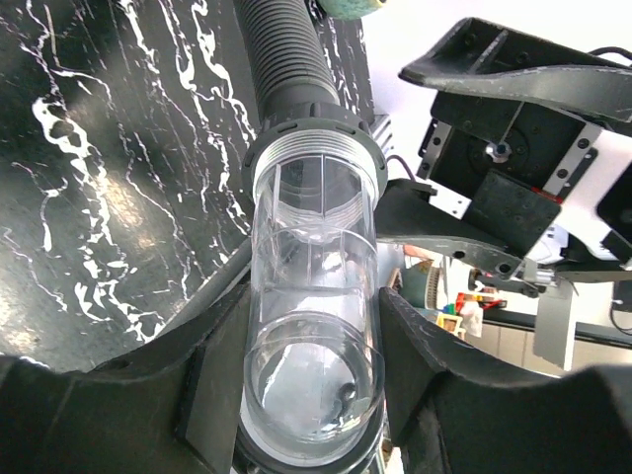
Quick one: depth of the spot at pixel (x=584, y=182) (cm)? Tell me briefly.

Somewhere near 23.6 cm.

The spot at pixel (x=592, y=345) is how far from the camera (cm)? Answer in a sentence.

It's 431.8 cm away.

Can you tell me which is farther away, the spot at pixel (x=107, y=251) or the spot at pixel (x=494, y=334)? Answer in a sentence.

That would be the spot at pixel (x=494, y=334).

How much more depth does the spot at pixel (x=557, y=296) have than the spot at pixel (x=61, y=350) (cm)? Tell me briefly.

Looks like 76.9 cm.

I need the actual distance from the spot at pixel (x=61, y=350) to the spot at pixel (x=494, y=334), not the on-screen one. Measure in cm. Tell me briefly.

Around 536.1 cm, point to point.

